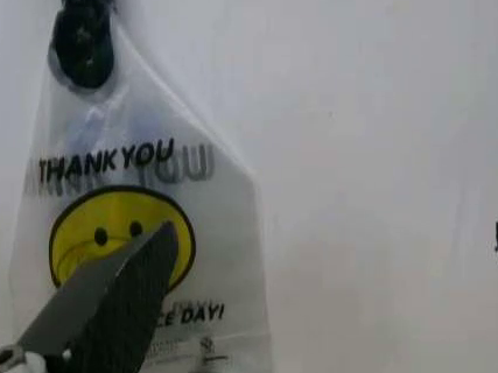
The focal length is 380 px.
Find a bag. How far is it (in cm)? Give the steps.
Pixel: (125, 161)
Endpoints: (25, 181), (241, 166)
Span in pixels = √((241 - 25)² + (181 - 166)²) = 217 px
Physical span ≈ 23.9 cm
Depth = focal length × physical span / span in pixels = 380 × 23.9 / 217 = 41.9 cm
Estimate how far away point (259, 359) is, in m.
0.477
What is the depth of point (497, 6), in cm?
36.8
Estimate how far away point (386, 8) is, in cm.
37.2
